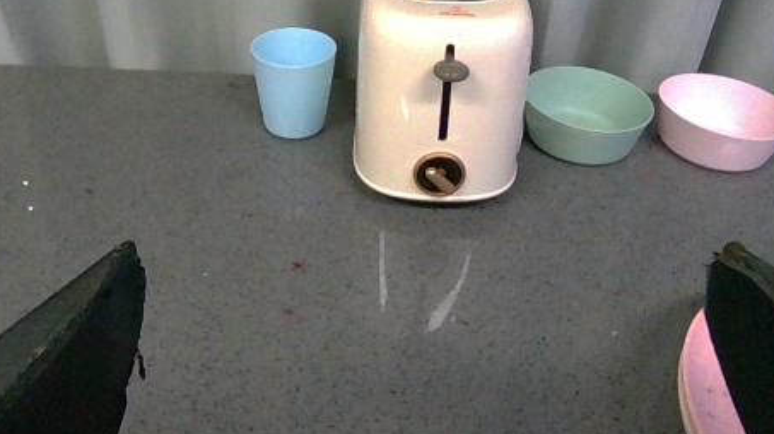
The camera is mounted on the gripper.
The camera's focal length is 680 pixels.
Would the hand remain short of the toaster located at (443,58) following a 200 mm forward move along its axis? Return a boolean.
true
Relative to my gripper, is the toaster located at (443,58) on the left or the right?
right
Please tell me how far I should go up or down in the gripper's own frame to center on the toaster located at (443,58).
130 mm down
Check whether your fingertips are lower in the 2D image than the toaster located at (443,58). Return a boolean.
true
